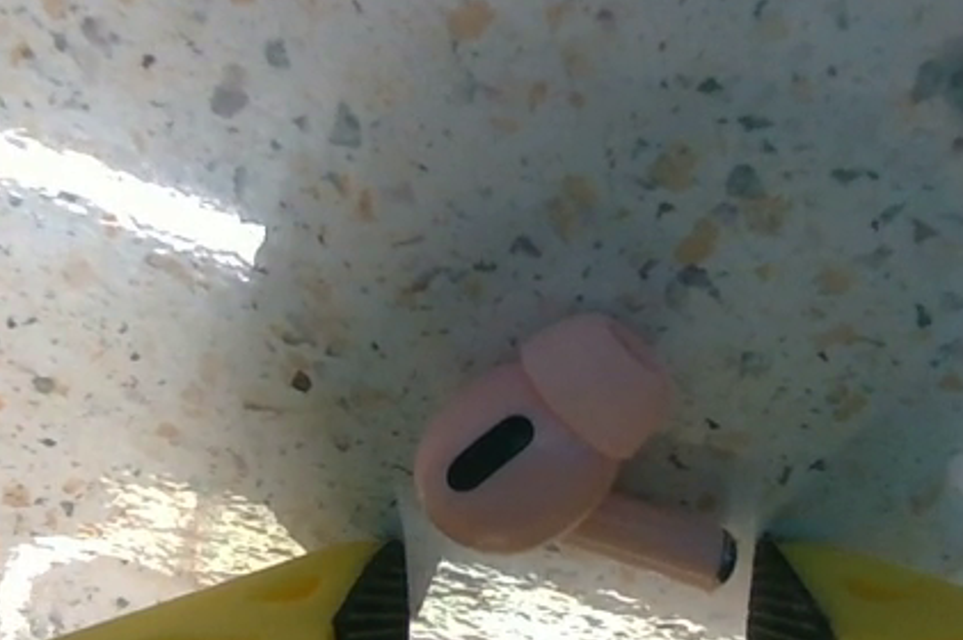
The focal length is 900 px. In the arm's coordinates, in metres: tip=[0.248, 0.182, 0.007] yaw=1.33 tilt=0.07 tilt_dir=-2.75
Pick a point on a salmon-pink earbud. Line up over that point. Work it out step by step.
Salmon-pink earbud: pixel (538, 456)
Going straight down, the gripper lands at: (577, 586)
Offset right in the picture ~ -0.004 m
Offset up in the picture ~ 0.023 m
Picture right, in the arm's axes = (cos(yaw), sin(yaw)) = (cos(1.33), sin(1.33)) = (0.238, 0.971)
Picture up, in the arm's axes = (-sin(yaw), cos(yaw)) = (-0.971, 0.238)
Move = offset right * picture right + offset up * picture up = -0.004 * (0.238, 0.971) + 0.023 * (-0.971, 0.238) = (-0.023, 0.002) m
Goal = tip + move = (0.248, 0.182) + (-0.023, 0.002) = (0.225, 0.184) m
Distance to move = sqrt((-0.023)**2 + 0.002**2) = 0.023 m
Already lined up (within 0.02 m)? 0.023 >= 0.02, so no
